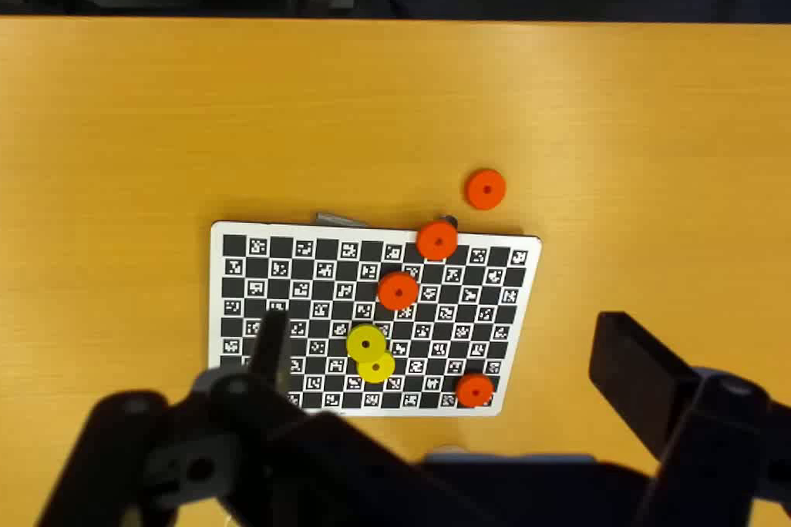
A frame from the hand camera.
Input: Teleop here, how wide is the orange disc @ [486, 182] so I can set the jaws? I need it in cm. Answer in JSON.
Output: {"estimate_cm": 3.7}
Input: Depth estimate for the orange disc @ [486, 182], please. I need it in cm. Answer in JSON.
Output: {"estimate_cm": 50.8}
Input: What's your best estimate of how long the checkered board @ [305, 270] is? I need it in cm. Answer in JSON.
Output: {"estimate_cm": 29.7}
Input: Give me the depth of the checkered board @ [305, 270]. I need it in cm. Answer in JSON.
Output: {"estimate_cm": 50.2}
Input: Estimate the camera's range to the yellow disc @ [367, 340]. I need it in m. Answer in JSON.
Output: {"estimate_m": 0.530}
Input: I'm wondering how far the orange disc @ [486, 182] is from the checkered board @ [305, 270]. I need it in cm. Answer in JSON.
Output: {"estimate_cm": 18.0}
